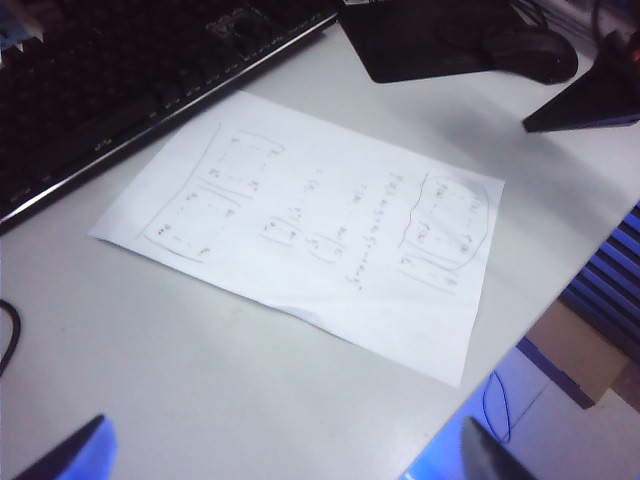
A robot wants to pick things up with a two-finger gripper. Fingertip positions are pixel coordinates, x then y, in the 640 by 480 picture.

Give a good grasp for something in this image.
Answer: [[521, 26], [522, 65]]

